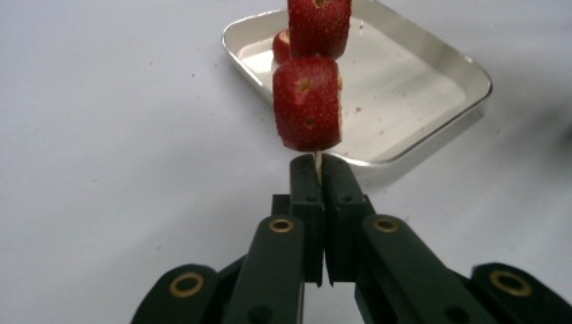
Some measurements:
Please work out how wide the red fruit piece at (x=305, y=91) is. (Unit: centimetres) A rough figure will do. 2cm
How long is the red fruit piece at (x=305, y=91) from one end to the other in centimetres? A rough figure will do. 3cm
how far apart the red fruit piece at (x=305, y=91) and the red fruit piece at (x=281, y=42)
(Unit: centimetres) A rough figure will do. 12cm
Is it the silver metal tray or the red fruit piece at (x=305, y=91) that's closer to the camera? The red fruit piece
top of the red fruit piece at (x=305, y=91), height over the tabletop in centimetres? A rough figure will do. 7cm
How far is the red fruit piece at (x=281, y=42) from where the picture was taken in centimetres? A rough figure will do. 20cm
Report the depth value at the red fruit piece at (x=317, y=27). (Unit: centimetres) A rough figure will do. 10cm
